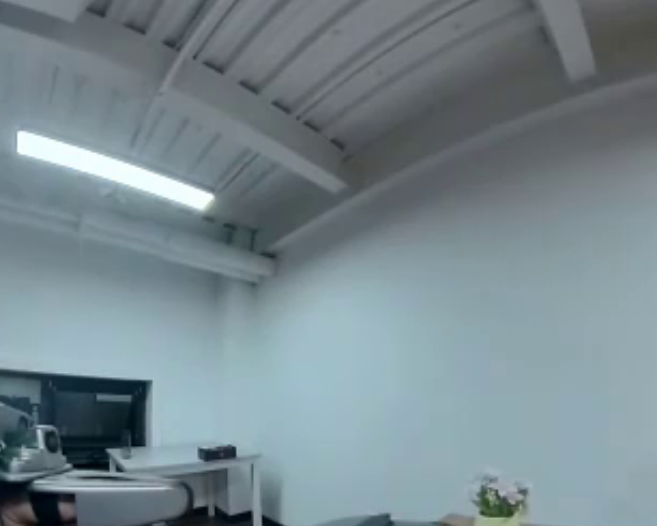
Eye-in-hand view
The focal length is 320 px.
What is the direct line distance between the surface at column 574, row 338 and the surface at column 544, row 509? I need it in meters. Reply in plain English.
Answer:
As the crow flies, the surface at column 574, row 338 to the surface at column 544, row 509 is 0.662 meters.
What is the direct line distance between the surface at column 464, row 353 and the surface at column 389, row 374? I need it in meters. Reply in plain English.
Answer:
As the crow flies, the surface at column 464, row 353 to the surface at column 389, row 374 is 0.420 meters.
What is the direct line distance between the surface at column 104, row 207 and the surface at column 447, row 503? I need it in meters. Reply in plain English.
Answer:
As the crow flies, the surface at column 104, row 207 to the surface at column 447, row 503 is 2.702 meters.
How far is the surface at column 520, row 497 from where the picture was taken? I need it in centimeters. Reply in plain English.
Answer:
The distance from the camera to the surface at column 520, row 497 is 46.9 centimeters.
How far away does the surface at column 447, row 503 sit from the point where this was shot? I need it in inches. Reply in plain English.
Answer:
The surface at column 447, row 503 sits 42.3 inches from the camera.
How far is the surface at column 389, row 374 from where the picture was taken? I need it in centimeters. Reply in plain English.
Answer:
From where the picture was taken, the surface at column 389, row 374 is about 151.4 centimeters away.
